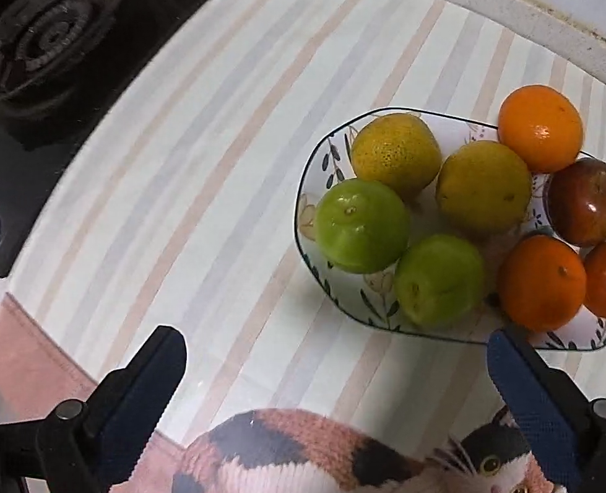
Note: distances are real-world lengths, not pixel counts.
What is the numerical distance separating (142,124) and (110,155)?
0.132 ft

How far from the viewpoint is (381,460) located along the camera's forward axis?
22.2 cm

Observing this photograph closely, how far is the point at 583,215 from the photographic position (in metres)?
0.200

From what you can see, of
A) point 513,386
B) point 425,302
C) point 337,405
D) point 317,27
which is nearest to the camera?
point 513,386

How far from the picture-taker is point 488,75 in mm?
293

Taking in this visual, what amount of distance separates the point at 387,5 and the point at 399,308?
0.298 m

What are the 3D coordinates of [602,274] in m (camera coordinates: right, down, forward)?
(0.193, 0.022, 0.190)

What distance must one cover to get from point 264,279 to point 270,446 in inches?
4.55

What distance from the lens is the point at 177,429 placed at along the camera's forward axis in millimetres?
237

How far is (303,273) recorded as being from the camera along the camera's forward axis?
260 mm

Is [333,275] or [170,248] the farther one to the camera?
[170,248]

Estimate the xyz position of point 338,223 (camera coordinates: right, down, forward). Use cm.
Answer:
(1.9, -1.2, 20.0)

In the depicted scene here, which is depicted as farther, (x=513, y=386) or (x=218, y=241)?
(x=218, y=241)

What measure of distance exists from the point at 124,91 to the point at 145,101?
0.106ft

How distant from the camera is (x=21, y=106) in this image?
1.039 feet

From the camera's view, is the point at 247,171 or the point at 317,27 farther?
the point at 317,27

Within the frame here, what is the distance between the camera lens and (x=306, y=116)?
0.292 m

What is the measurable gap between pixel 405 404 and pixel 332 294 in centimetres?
9.1

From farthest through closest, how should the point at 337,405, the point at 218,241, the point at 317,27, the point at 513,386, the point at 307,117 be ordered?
the point at 317,27, the point at 307,117, the point at 218,241, the point at 337,405, the point at 513,386

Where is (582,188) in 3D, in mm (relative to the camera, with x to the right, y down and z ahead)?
(183, -35, 198)

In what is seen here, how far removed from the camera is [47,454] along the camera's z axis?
55 mm

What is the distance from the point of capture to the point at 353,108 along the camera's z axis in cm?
29.1

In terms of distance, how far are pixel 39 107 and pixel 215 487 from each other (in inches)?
15.50
